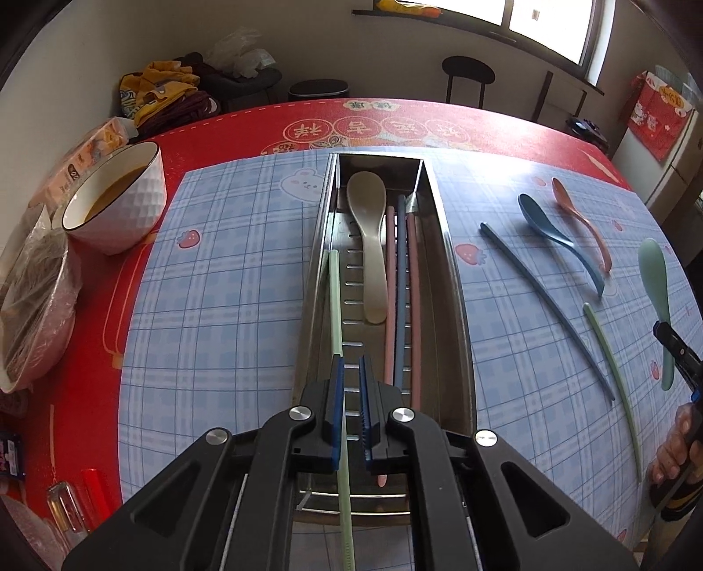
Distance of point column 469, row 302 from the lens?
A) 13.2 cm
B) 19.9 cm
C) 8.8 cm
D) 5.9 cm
B) 19.9 cm
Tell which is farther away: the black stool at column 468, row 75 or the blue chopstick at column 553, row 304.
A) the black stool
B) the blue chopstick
A) the black stool
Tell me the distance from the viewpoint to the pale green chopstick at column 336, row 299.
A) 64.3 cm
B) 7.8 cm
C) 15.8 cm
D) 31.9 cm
C) 15.8 cm
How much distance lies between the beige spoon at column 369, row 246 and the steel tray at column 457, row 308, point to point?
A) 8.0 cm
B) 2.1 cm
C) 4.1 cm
A) 8.0 cm
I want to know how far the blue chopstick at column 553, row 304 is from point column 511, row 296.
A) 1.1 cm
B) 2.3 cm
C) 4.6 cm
C) 4.6 cm
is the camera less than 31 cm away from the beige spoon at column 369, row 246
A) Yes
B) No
A) Yes
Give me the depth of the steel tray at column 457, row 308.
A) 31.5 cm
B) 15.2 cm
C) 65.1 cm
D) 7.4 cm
B) 15.2 cm
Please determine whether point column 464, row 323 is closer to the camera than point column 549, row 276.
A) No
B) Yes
B) Yes
